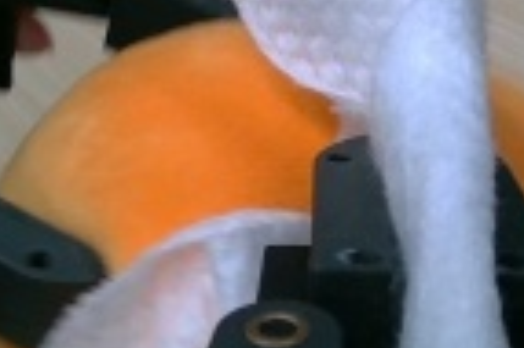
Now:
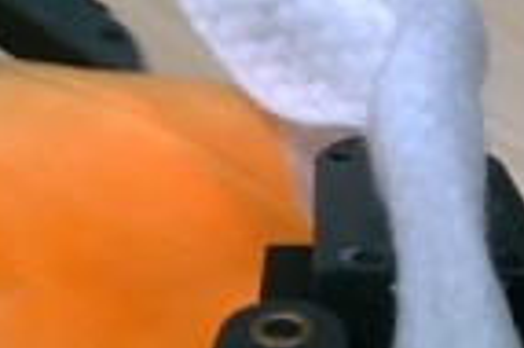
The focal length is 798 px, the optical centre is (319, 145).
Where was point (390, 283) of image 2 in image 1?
moved
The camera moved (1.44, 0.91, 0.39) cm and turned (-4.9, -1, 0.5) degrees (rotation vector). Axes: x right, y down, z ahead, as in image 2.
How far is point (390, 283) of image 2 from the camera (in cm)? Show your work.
Match in image 1: it moved, so can't triangulate
Depth ≈ 7.8 cm
